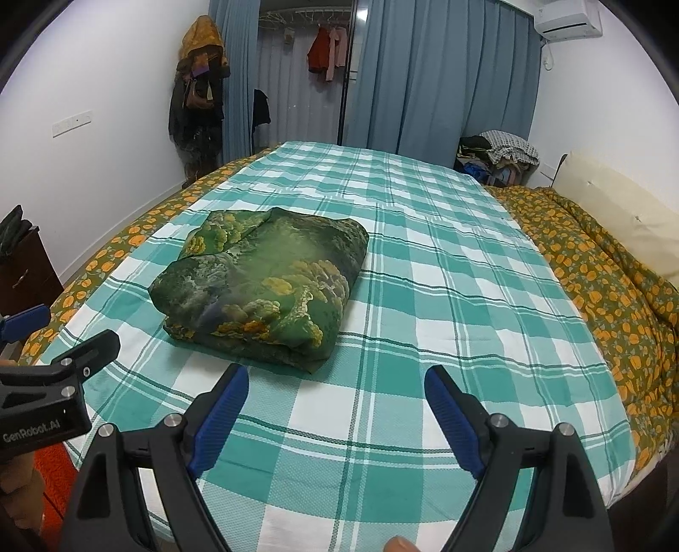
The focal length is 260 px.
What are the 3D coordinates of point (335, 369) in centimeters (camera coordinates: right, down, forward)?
(-0.2, 10.9, 36.2)

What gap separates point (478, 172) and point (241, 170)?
74.99 inches

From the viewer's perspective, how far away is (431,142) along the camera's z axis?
6.238 feet

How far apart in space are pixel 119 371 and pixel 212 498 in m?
0.253

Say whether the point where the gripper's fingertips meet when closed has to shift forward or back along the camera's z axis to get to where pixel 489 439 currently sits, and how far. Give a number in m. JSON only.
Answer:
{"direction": "back", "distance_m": 0.062}

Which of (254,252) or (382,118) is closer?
(254,252)

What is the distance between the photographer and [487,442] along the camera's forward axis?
66 mm

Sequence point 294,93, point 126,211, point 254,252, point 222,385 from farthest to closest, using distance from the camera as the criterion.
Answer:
point 294,93 → point 126,211 → point 254,252 → point 222,385

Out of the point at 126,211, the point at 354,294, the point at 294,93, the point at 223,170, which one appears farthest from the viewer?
the point at 294,93

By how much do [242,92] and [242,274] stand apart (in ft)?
8.509

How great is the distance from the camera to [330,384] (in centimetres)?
34.3

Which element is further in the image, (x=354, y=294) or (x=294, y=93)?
(x=294, y=93)

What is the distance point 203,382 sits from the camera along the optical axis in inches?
12.40

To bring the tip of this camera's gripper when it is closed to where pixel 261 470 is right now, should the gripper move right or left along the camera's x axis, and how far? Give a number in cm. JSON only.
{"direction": "left", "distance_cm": 8.8}

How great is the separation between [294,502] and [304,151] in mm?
1473

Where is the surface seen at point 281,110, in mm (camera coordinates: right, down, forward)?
(-661, -2212, 2538)

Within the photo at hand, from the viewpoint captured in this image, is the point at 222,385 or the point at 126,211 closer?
the point at 222,385

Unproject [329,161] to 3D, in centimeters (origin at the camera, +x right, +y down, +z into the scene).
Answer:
(-3.1, -65.3, 118.0)

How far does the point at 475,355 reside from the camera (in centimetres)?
40.6

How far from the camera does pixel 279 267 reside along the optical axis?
0.362 meters

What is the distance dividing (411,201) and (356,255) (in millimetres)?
552

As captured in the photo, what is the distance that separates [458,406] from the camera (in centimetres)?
8.5

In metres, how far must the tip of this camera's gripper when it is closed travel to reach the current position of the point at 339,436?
0.213

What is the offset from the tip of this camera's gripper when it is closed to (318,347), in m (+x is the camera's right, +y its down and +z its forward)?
(-0.024, 0.032, 0.197)

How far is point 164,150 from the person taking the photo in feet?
5.813

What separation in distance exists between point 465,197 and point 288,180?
0.791 meters

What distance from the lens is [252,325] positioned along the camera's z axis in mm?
314
